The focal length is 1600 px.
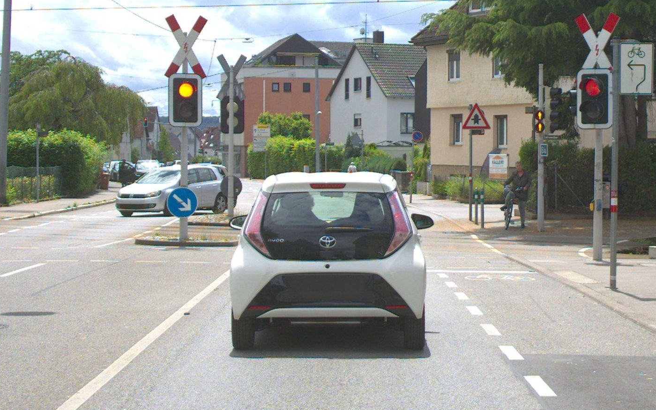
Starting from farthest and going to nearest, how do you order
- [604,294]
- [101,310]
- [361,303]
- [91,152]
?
[91,152] > [604,294] > [101,310] > [361,303]

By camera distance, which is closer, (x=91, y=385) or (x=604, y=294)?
(x=91, y=385)

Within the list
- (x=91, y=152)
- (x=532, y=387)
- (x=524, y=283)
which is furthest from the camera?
(x=91, y=152)

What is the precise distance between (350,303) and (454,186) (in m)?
55.3

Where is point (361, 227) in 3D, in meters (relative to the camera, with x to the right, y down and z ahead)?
(0.27, 0.18, 12.72)

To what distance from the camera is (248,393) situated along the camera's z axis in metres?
10.8

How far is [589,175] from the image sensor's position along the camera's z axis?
1643 inches

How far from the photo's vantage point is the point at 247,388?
11.1 m

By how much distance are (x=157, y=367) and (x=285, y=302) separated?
1166 mm

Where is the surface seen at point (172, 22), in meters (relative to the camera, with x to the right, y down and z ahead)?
(-2.98, -3.47, 30.70)

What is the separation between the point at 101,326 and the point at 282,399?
16.4 feet

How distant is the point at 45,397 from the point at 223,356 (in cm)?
254

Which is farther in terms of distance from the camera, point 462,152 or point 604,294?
point 462,152

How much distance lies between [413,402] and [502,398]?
0.60 metres

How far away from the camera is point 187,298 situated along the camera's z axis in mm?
18254

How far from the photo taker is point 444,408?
1012 cm

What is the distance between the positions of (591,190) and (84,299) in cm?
2542

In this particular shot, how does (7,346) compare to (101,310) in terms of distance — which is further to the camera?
(101,310)

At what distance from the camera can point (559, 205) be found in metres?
38.4

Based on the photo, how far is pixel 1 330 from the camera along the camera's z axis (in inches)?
582

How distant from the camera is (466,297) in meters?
19.0

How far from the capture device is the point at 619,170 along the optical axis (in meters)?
41.3

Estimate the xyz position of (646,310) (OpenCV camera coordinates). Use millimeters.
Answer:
(3433, 1134, 17163)
